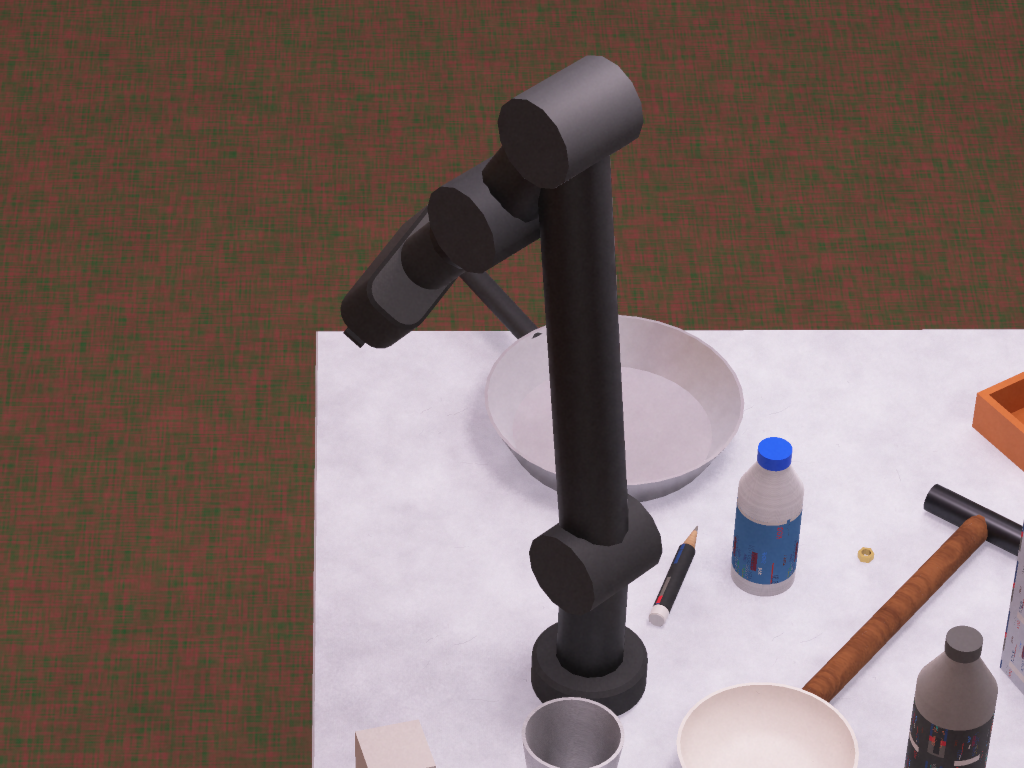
Say the depth of the hammer at (919, 584).
A: 166 centimeters
B: 313 centimeters
B

How far is the bottle at (767, 522) from me, looking through this camera?
A: 569 centimeters
B: 309 centimeters
B

Farther one, the marker at (673, 580) or the spot at (1023, 158)?
A: the marker at (673, 580)
B: the spot at (1023, 158)
B

Please tell me the depth of the spot at (947, 649) as seen from the camera.
A: 286 centimeters
B: 194 centimeters
C: 132 centimeters
A

Does the spot at (626, 607) lie beyond 700 centimeters of the camera?
A: Yes
B: No
B

The spot at (683, 347) or the spot at (437, 77): which one is nearer the camera?
A: the spot at (683, 347)
B: the spot at (437, 77)
A

